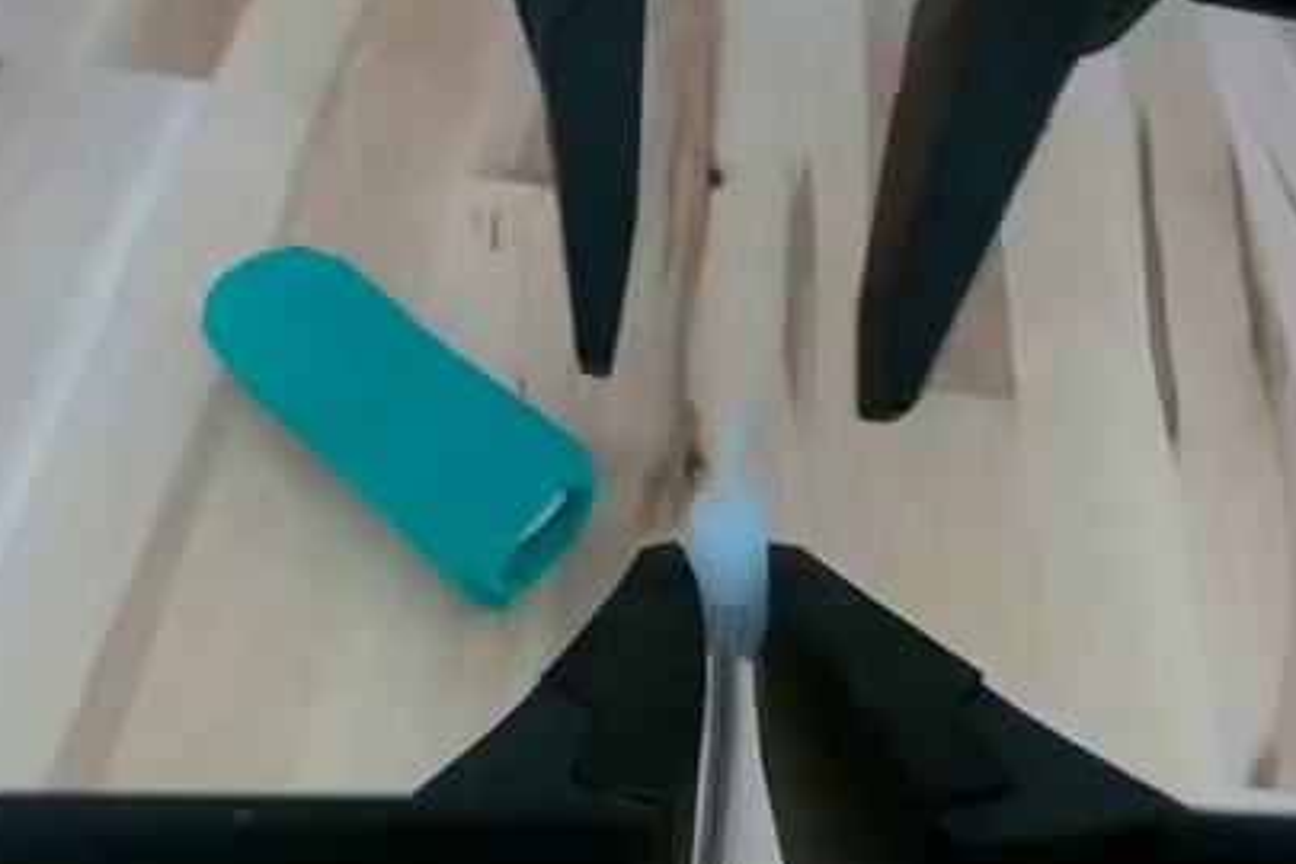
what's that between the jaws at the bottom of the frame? It's a thin, shiny rod-like thing with a pale bluish tip.
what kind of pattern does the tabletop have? wood grain in strips
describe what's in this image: Two dark grippers over a light wooden surface, one pair of jaws holding a thin rod with a pale bluish tip, with a teal rolled or wrapped item lying nearby.
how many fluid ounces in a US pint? 16 fluid ounces
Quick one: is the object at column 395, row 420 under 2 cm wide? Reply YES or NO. NO
